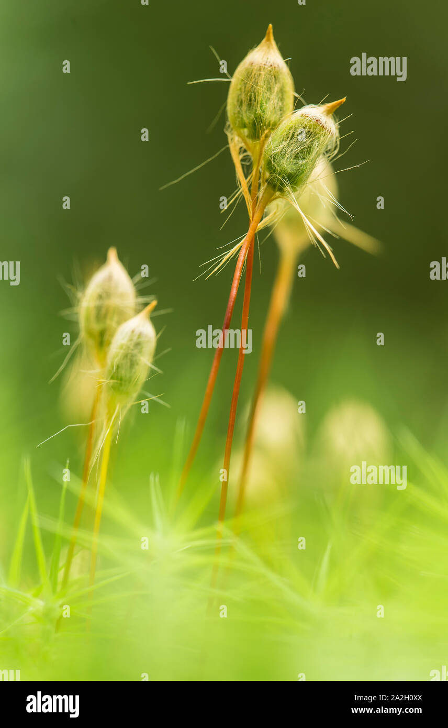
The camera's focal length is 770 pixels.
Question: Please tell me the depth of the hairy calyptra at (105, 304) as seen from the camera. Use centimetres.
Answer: 4.8

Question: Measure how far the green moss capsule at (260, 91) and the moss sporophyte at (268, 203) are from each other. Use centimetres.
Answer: 0.6

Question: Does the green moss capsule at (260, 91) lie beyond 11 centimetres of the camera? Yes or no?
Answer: no

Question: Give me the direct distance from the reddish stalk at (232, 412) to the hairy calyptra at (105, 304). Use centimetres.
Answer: 1.1

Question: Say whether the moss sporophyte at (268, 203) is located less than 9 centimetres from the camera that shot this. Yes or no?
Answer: yes

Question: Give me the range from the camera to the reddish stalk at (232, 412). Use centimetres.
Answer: 4.4

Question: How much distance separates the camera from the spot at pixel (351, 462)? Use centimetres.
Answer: 6.1

